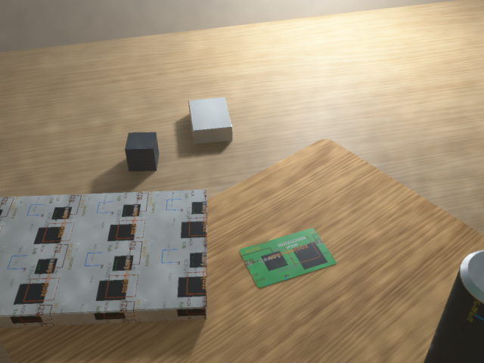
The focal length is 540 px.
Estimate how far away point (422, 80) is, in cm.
82.1
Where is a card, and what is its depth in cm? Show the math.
Location: (286, 257)
Opposite edges: (248, 269), (324, 245)
Size in the image = sqrt((324 - 248)^2 + (269 - 245)^2) = 80 px
Real size ≈ 8.5 cm
Distance = focal length * real size / size in the image = 540 * 8.5 / 80 = 57.4 cm
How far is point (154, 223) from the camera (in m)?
0.570
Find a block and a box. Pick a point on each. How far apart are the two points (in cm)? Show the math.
Block: pixel (142, 151), depth ≈ 64.4 cm
Box: pixel (209, 120), depth ≈ 70.6 cm
Gap across the image ≈ 8.8 cm
Depth gap = 70.6 - 64.4 = 6.2 cm
Straight-line distance = sqrt(gap across the image^2 + depth gap^2) = sqrt(8.8^2 + 6.2^2) = 10.8 cm
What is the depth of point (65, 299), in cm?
49.6
